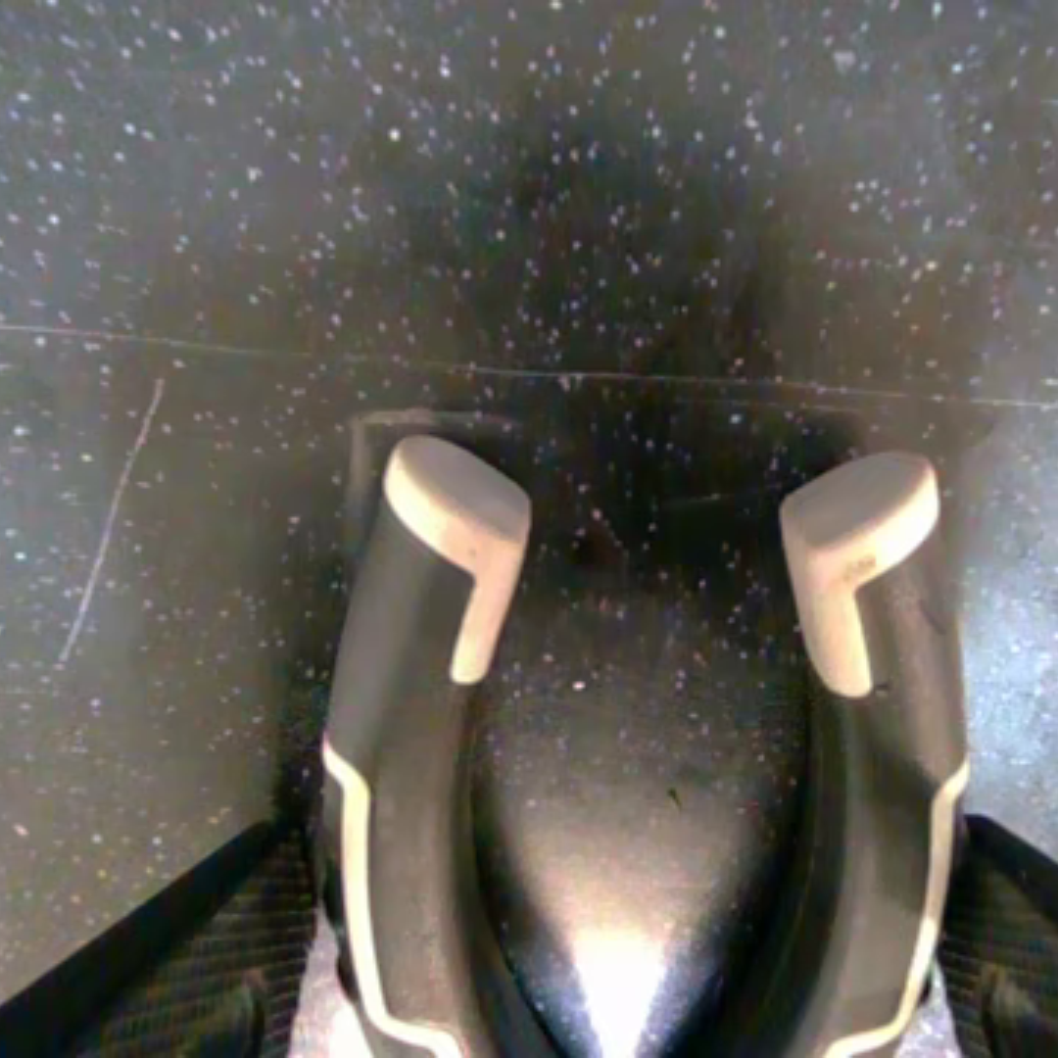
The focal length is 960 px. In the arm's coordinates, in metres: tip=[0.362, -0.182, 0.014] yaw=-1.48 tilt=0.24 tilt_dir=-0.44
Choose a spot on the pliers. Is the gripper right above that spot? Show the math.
Pliers: pixel (824, 997)
Where the gripper would land: (597, 868)
Error right in the picture ~ 0.021 m
Error up in the picture ~ -0.006 m
Picture right, in the arm's axes = (cos(yaw), sin(yaw)) = (cos(-1.48), sin(-1.48)) = (0.091, -0.996)
Picture up, in the arm's axes = (-sin(yaw), cos(yaw)) = (0.996, 0.091)
Move = error right * picture right + error up * picture up = 0.021 * (0.091, -0.996) + (-0.006) * (0.996, 0.091) = (-0.004, -0.021) m
New position = tip + move = (0.362, -0.182) + (-0.004, -0.021) = (0.358, -0.203) m
Length of the move = sqrt((-0.004)**2 + (-0.021)**2) = 0.021 m
Lined up (within 0.02 m)? 0.021 >= 0.02, so no
